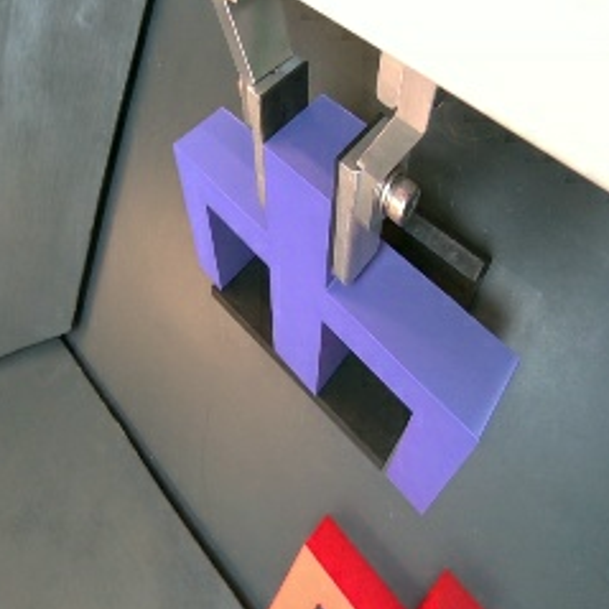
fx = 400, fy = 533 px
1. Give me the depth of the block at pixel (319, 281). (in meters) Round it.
about 0.15 m
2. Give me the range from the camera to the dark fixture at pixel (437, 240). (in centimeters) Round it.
about 16 cm
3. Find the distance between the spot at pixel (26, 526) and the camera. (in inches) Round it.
about 12 in
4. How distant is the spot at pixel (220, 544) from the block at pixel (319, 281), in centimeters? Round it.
about 21 cm
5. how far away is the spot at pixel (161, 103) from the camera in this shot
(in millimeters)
about 289 mm
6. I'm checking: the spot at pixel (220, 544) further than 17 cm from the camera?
yep
